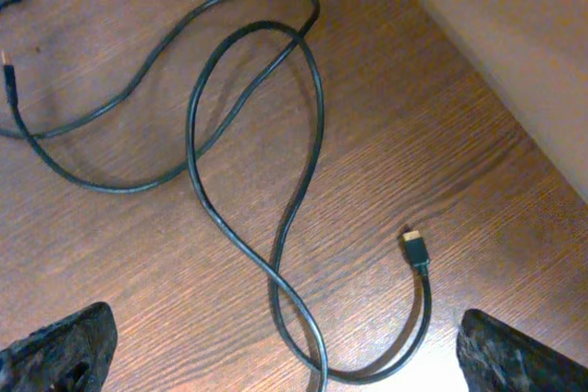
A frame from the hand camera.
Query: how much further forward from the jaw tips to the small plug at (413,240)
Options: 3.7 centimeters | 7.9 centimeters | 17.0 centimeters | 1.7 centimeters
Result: 17.0 centimeters
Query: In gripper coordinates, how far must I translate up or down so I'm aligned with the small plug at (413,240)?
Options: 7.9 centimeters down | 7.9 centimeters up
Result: 7.9 centimeters down
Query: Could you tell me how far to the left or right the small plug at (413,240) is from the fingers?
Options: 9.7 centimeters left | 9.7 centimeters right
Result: 9.7 centimeters right
